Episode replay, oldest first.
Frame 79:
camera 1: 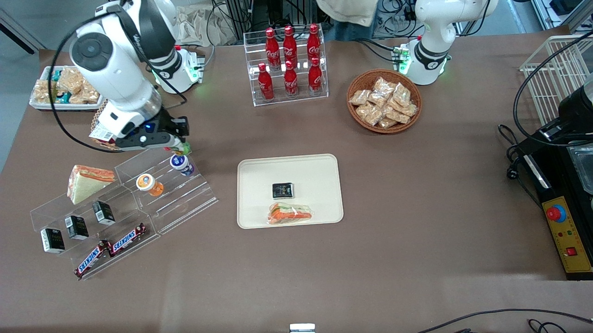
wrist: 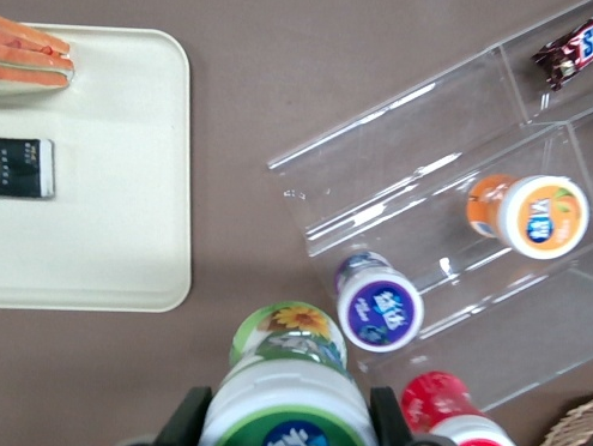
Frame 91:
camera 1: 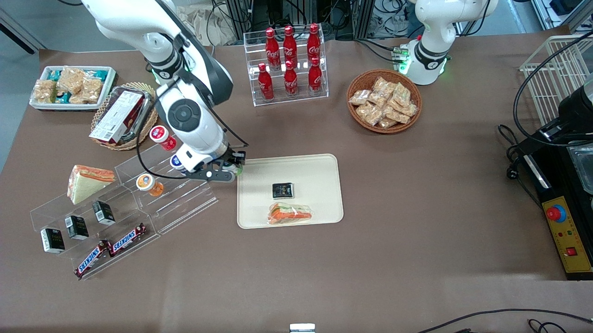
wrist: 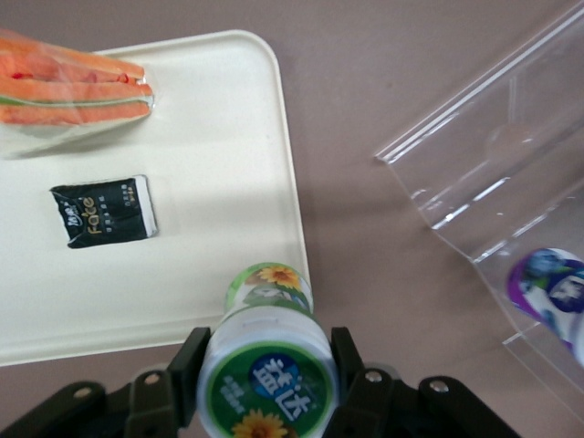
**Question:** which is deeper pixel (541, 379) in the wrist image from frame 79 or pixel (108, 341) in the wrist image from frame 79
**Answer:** Pixel (108, 341) in the wrist image from frame 79

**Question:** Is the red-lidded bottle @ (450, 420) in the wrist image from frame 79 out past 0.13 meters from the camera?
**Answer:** Yes

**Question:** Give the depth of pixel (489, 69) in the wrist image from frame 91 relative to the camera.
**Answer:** About 0.297 meters

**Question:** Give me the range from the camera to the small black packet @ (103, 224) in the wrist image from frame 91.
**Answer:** About 0.294 meters

